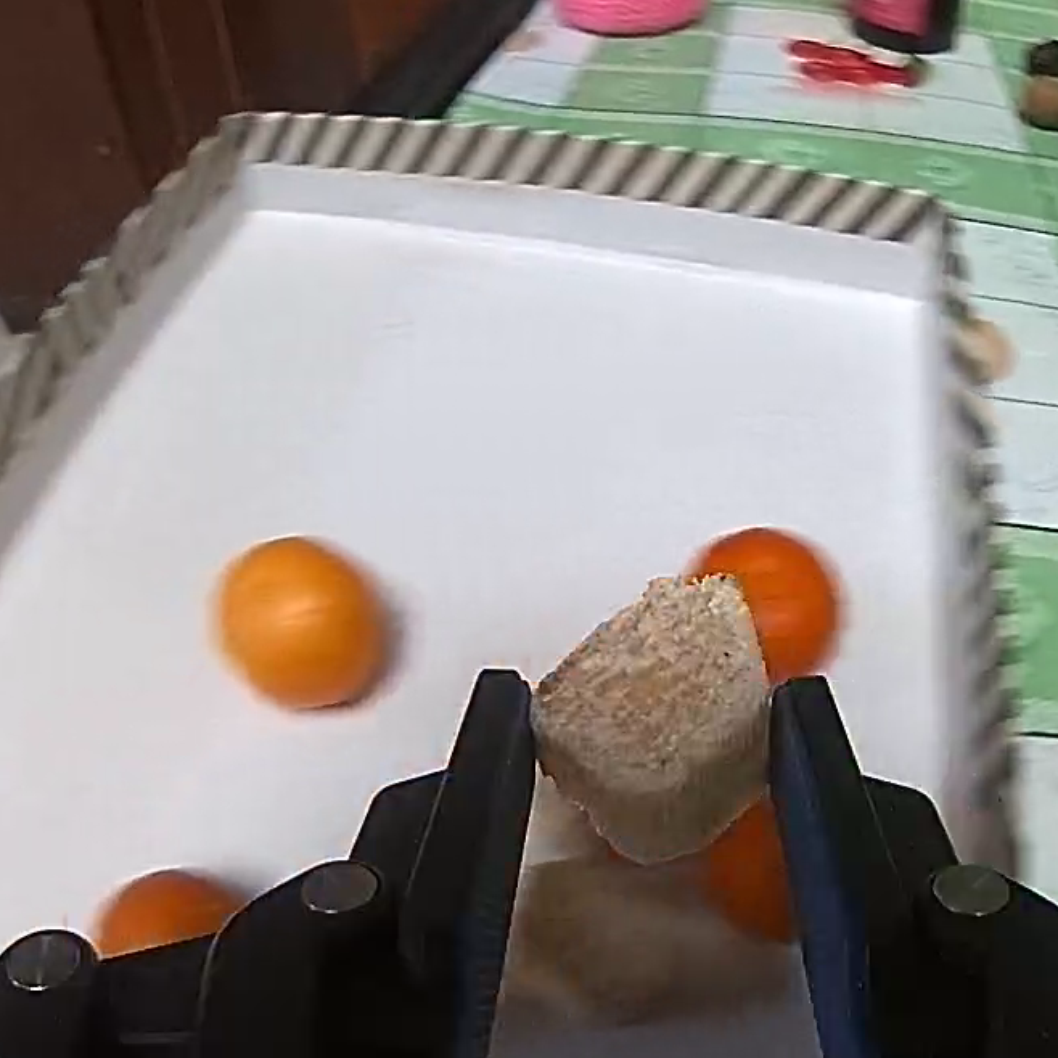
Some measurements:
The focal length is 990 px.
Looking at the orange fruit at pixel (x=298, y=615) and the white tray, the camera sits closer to the orange fruit.
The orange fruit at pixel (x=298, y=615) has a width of 0.035 meters.
